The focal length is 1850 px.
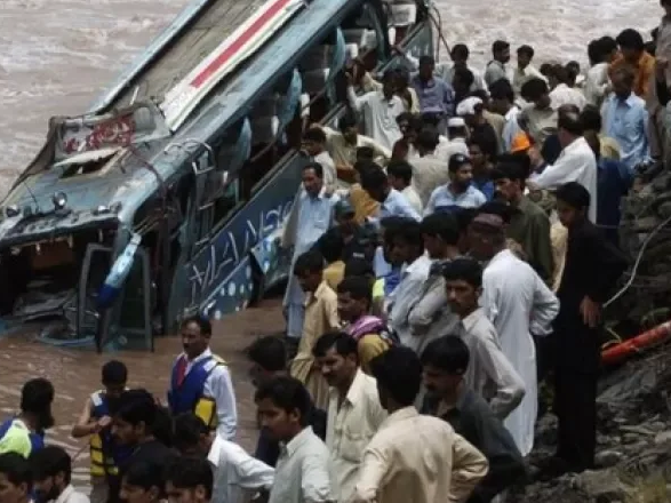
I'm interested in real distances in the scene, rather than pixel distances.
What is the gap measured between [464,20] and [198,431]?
2695cm

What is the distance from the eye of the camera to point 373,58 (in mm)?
15835

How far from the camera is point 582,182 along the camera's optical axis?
10138 mm

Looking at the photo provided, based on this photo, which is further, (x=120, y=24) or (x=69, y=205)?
(x=120, y=24)

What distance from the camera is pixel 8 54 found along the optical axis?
27.4 m

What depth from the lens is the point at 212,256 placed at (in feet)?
43.8

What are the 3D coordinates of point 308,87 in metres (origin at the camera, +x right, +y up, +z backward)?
(-0.22, 1.33, -14.95)

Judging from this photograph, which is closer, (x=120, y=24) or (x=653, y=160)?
(x=653, y=160)

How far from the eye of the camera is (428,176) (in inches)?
491

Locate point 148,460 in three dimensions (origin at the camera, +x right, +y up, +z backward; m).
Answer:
(-0.62, -0.69, -6.12)

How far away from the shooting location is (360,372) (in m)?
6.83

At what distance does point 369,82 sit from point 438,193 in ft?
15.0

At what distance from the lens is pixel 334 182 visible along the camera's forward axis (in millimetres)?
12742

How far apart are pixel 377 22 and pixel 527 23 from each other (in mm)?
17322

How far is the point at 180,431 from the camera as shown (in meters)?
6.58

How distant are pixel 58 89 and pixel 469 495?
1964 cm

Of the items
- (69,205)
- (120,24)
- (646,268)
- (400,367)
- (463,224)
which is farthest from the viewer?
(120,24)

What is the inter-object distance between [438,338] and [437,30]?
37.3 ft

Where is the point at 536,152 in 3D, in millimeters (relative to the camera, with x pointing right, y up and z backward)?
(1383, 680, -12692)

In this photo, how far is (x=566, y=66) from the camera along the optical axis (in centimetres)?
1490

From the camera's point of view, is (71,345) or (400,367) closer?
(400,367)

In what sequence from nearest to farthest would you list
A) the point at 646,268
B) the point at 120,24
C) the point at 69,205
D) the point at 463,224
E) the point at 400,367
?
the point at 400,367 → the point at 463,224 → the point at 646,268 → the point at 69,205 → the point at 120,24

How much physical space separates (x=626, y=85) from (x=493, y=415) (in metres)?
5.76
